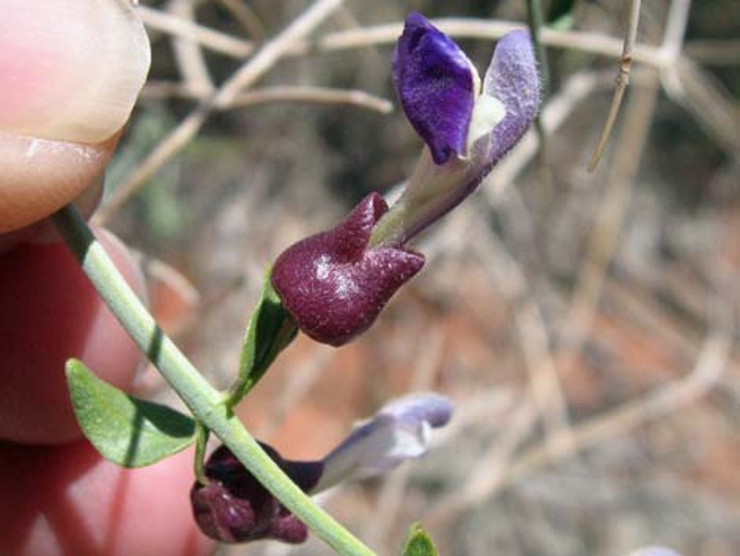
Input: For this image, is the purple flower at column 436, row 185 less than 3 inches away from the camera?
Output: No.
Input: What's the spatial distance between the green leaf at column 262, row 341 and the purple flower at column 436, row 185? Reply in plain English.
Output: Best guess: 0.6 inches.
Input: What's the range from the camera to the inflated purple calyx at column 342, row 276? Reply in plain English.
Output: Approximately 4.6 inches.
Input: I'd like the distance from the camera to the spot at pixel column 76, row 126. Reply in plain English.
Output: Roughly 5.0 inches from the viewpoint.
